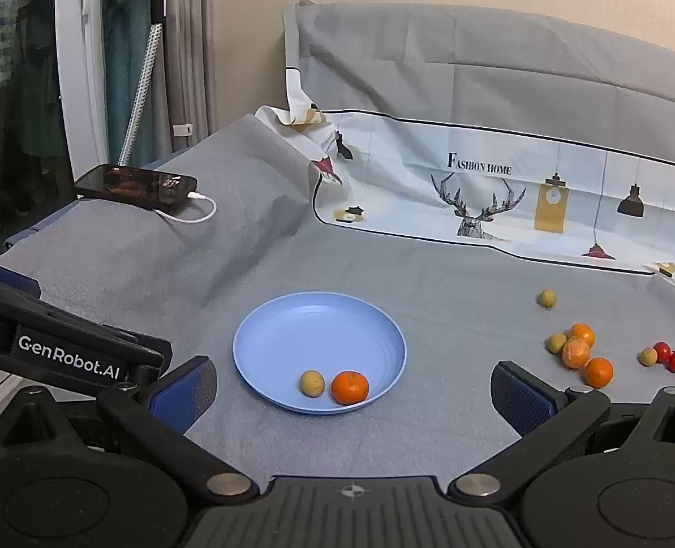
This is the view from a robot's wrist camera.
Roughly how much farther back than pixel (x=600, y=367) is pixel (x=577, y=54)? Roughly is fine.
About 0.18 m.
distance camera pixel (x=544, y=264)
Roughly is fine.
About 0.66 m.
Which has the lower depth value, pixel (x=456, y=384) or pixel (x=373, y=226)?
Pixel (x=456, y=384).
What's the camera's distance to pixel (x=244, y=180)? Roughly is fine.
About 0.59 m.
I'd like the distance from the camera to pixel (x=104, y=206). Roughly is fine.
About 0.44 m.
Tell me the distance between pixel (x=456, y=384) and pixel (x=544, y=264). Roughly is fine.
About 0.33 m.
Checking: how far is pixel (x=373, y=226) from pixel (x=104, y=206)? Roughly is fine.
About 0.48 m.
